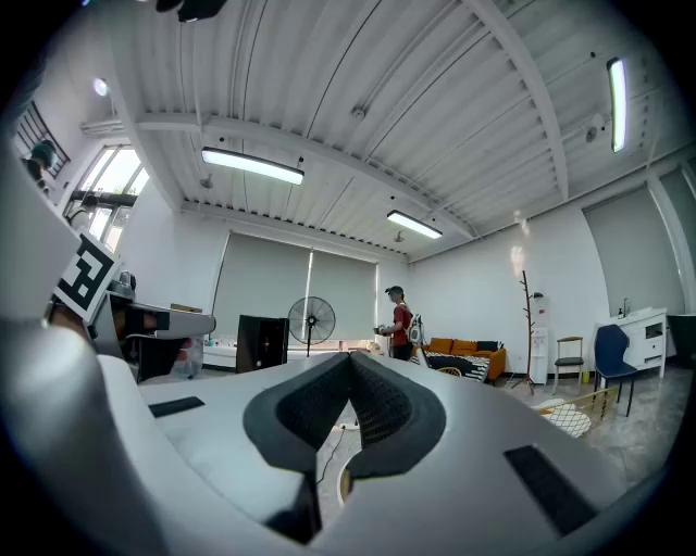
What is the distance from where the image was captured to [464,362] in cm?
219.6

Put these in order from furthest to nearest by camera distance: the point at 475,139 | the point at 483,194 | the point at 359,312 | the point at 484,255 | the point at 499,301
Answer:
the point at 359,312
the point at 484,255
the point at 499,301
the point at 483,194
the point at 475,139

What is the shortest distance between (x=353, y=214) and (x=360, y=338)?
2699 millimetres

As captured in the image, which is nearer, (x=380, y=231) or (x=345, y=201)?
(x=345, y=201)

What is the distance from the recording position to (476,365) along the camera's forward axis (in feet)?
6.456

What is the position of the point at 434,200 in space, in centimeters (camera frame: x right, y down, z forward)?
(130.3, -110.5, 230.1)

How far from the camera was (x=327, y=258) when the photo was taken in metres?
3.754

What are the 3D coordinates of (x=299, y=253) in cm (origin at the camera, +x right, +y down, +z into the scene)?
(-111.2, -38.0, 347.6)

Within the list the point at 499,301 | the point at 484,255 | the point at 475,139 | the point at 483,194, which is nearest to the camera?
the point at 475,139

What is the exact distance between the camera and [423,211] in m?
2.600

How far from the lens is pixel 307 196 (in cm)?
244.0

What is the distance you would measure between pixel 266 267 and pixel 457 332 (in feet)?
13.633

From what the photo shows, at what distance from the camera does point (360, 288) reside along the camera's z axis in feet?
12.992

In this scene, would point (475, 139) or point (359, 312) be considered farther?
point (359, 312)

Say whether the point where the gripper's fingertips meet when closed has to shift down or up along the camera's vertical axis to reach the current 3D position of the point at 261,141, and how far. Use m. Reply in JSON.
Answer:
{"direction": "up", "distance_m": 1.342}

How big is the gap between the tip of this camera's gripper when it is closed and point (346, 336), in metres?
3.691

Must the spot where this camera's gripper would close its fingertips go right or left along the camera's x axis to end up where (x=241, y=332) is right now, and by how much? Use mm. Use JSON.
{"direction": "left", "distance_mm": 1165}

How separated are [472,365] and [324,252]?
11.815ft

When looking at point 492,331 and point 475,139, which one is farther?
point 492,331

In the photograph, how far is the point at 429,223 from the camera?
293.2 centimetres

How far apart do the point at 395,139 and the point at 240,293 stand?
3.427 m

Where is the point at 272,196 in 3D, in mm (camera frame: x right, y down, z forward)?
(-1286, -1232, 2421)

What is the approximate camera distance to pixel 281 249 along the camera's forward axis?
331.0 cm

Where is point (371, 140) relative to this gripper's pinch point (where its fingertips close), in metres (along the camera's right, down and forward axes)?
(0.227, -1.462, 1.394)

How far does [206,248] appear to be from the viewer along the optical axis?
2.561m

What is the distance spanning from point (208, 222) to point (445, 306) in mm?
5364

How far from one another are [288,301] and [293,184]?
2.172 m
